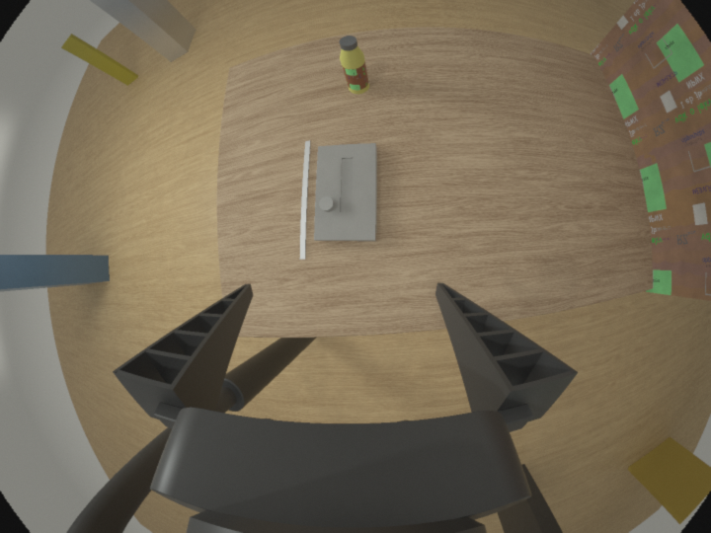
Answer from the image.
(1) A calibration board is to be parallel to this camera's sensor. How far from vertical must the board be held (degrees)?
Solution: About 82°.
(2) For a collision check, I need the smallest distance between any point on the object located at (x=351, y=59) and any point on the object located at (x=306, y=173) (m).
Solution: About 0.142 meters.
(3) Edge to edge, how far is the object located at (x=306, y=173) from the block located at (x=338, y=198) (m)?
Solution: About 0.022 meters.
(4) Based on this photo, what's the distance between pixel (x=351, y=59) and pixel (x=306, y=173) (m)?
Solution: About 0.235 meters.
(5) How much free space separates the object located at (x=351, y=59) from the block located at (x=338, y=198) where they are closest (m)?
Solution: About 0.133 meters.
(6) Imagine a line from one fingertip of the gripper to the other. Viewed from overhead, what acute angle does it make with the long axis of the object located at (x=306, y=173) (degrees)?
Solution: About 89°.
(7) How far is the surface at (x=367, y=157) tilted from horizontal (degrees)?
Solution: About 0°.
